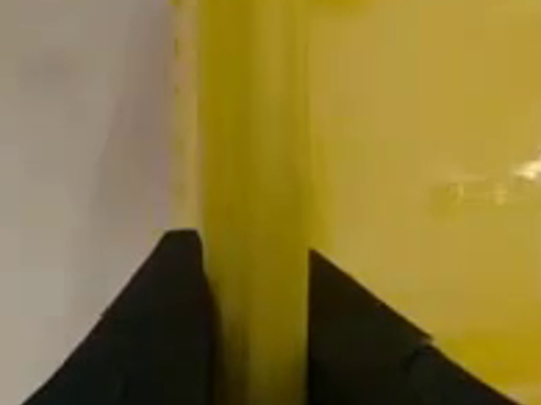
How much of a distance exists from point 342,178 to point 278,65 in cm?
10.1

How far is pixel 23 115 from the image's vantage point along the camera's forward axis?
7.65 inches

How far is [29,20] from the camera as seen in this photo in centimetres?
18.9

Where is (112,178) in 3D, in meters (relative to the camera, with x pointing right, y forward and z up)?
(-0.035, 0.197, 0.005)

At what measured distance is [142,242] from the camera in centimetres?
20.1

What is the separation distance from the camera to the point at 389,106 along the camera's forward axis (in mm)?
181

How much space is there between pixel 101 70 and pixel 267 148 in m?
0.117

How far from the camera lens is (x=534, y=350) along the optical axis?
199 mm

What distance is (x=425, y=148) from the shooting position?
0.605 feet

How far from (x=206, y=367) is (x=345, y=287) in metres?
0.021

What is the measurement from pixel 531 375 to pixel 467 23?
2.95 inches

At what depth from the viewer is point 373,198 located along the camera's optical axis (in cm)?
18.4

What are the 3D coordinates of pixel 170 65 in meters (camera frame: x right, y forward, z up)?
(-0.022, 0.189, 0.029)

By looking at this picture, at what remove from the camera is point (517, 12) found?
0.602ft

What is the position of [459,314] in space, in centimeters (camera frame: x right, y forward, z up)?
(3.8, 19.3, -2.2)

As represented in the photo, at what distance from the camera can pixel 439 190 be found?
18.7 centimetres

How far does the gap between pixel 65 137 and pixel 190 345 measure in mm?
128
